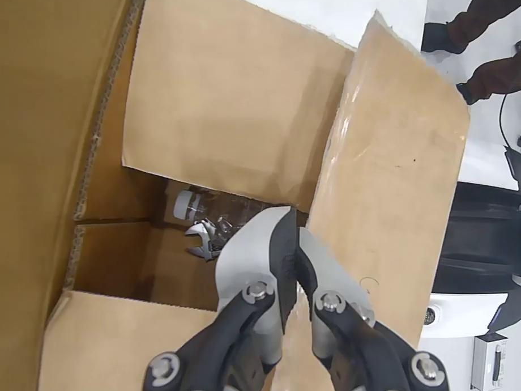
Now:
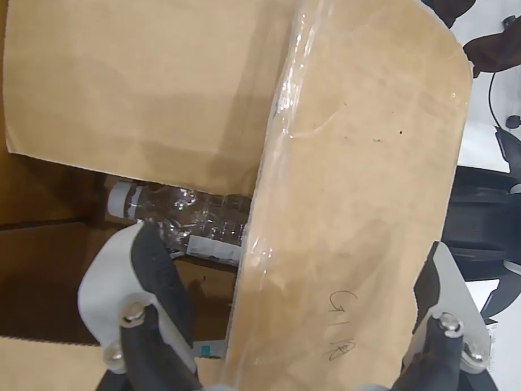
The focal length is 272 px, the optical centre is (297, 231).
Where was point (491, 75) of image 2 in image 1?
[503, 96]
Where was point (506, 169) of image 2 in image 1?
[515, 187]
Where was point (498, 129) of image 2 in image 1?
[508, 149]
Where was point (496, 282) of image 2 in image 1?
[504, 296]
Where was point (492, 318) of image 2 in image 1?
[500, 333]
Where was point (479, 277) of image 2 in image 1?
[487, 291]
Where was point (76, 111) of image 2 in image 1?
[175, 138]
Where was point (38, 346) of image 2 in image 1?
[150, 306]
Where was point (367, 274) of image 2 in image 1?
[384, 267]
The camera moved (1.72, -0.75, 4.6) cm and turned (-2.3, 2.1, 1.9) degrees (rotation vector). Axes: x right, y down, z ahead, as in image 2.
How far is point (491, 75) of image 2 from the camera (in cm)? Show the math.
Match in image 1: (503, 96)
Lens distortion: too large to triangulate
Depth ≈ 115.5 cm
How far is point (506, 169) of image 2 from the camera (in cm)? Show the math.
Match in image 1: (515, 187)
Lens distortion: too large to triangulate
Depth ≈ 73.5 cm
